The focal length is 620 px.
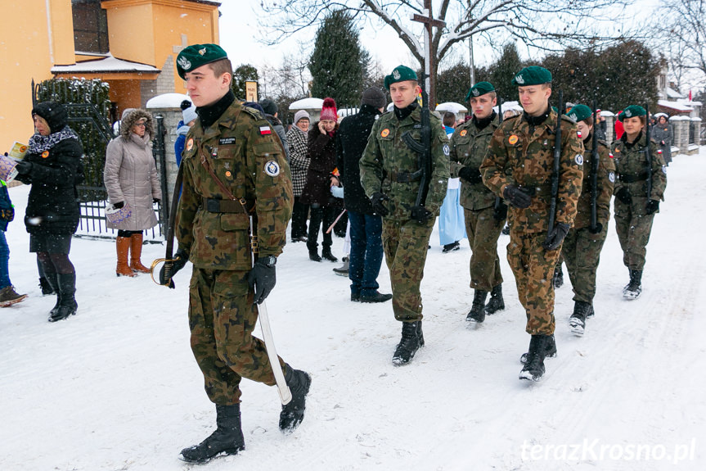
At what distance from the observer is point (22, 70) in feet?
59.6

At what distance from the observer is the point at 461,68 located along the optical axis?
107 feet

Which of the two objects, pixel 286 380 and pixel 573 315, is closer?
pixel 286 380

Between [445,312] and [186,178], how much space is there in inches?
133

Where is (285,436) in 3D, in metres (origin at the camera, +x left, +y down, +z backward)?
(0.40, 1.18, -3.61)

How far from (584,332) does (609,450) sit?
84.6 inches

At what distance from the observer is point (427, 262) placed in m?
8.39

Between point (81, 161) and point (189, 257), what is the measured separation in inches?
134

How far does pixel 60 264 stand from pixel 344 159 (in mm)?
2989

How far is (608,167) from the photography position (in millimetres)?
5609

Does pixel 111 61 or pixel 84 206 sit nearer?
pixel 84 206

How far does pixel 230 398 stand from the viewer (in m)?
3.38

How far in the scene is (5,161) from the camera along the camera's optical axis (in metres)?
5.59

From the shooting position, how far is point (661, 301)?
20.5ft

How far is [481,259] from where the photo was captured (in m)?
5.57

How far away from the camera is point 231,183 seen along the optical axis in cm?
326

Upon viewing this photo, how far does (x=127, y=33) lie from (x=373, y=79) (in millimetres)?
22785

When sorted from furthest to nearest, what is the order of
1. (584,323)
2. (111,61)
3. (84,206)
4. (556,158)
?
(111,61) > (84,206) > (584,323) > (556,158)

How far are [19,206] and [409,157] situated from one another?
11.5 m

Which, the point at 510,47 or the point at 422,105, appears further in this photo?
the point at 510,47

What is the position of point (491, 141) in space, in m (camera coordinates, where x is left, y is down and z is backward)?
(-1.05, -0.71, -4.68)

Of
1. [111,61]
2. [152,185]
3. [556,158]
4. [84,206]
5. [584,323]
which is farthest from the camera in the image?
[111,61]

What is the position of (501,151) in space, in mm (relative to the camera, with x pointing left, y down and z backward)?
(-1119, -631, -4652)
